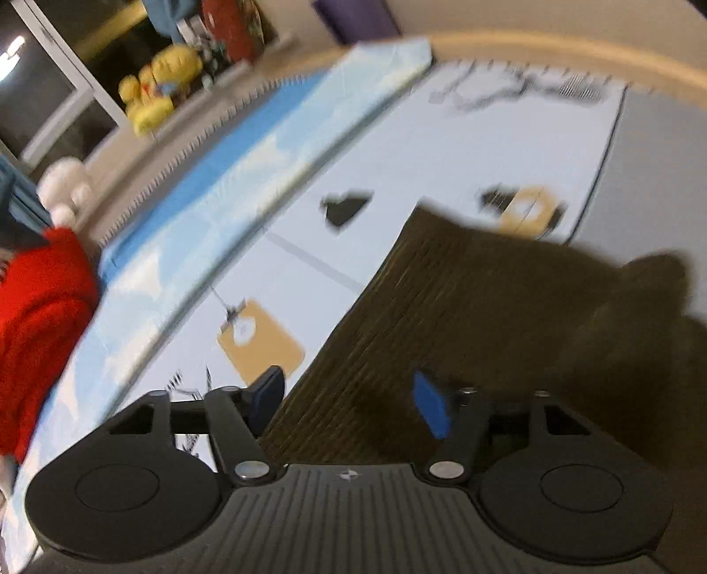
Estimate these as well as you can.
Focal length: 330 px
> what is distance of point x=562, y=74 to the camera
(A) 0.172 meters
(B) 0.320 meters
B
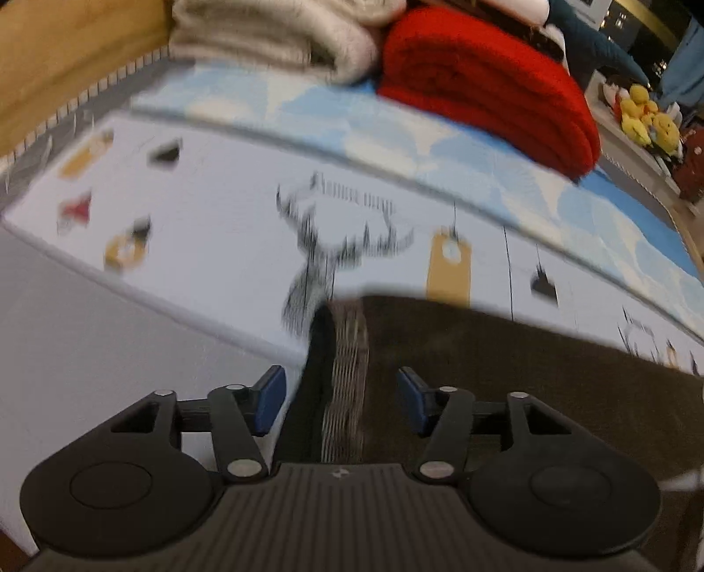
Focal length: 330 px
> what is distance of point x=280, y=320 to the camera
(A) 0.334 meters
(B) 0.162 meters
A
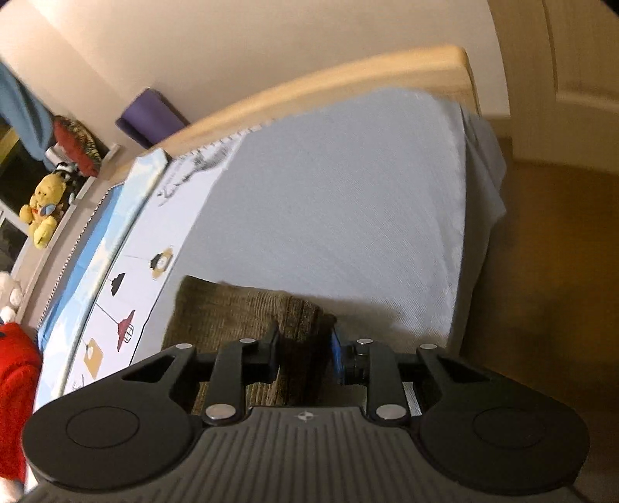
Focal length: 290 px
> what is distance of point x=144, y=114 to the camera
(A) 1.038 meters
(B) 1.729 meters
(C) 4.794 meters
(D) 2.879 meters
A
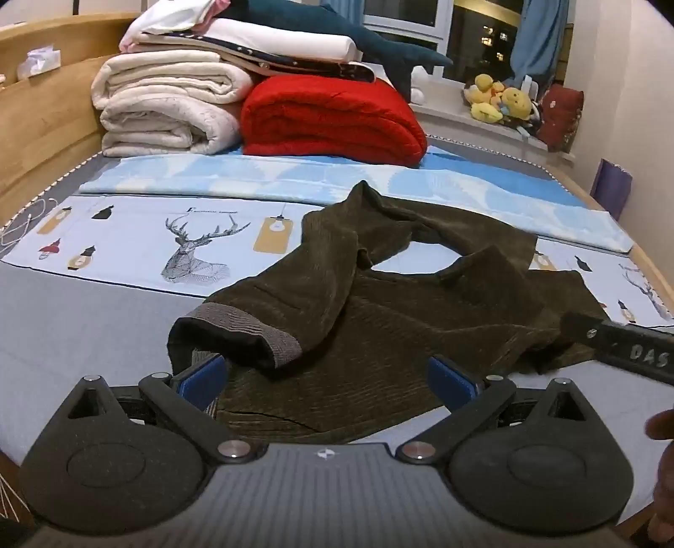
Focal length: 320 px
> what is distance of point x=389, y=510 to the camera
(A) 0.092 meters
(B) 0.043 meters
B
